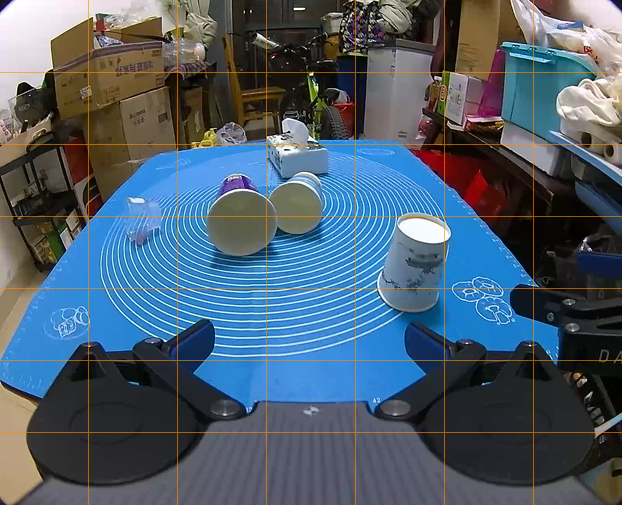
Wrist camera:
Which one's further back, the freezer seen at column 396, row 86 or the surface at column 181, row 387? the freezer seen at column 396, row 86
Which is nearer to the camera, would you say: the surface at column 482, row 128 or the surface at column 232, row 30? the surface at column 482, row 128
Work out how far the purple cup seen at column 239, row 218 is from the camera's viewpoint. 310 mm
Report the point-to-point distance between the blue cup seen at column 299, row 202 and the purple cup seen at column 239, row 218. 78 mm
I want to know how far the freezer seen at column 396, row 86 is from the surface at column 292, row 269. 1425 mm
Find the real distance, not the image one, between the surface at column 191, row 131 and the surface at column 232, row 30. 1199 mm
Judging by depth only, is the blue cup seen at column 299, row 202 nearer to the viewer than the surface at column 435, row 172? yes
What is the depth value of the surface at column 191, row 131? 1510 mm
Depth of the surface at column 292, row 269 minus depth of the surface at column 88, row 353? 249 mm
